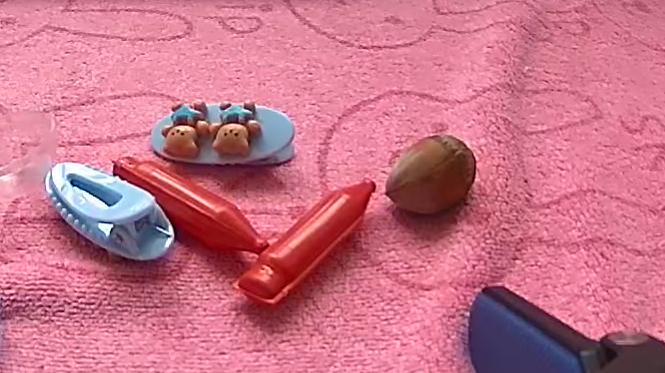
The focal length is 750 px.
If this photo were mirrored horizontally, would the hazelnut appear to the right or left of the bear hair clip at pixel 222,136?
Left
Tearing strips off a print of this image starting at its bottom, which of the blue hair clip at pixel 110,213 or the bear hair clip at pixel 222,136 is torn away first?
The blue hair clip
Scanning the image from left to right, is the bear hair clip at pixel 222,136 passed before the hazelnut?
Yes
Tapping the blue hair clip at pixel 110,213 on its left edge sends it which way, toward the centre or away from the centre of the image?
Toward the centre
